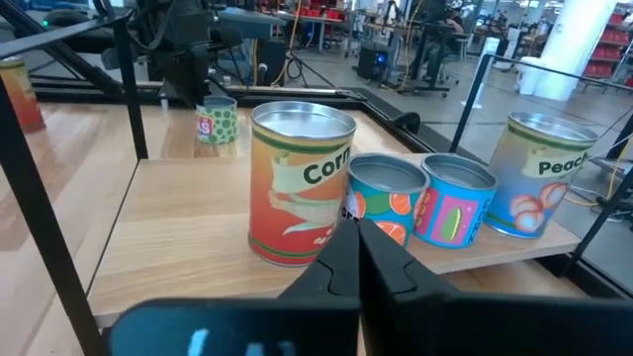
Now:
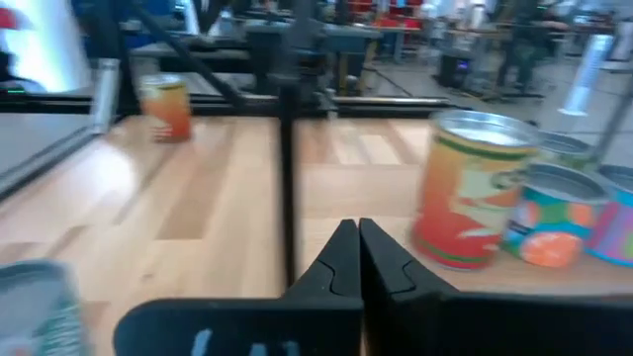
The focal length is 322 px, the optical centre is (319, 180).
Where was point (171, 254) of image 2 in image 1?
out of view
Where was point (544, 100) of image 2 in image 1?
[448, 93]
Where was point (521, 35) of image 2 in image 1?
[430, 32]
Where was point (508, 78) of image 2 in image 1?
[420, 72]
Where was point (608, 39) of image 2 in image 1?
[498, 41]
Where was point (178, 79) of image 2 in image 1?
[17, 58]
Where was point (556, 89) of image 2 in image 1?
[459, 84]
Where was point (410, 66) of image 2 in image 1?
[333, 57]
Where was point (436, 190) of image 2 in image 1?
[258, 185]
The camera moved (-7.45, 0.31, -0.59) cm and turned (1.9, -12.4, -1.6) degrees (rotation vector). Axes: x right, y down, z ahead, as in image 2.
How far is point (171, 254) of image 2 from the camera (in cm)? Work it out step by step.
In image 1: out of view, so can't triangulate
Estimated depth ≈ 30.1 cm
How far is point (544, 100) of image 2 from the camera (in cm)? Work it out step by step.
In image 1: (448, 93)
Lens distortion: small
With the camera's turn undone = (448, 93) rotated by (-1.9, 12.4, 1.6) degrees = (539, 100)
Parallax in x = 539 - 544 = -5 px, too small to triangulate
Estimated depth ≈ 478.2 cm
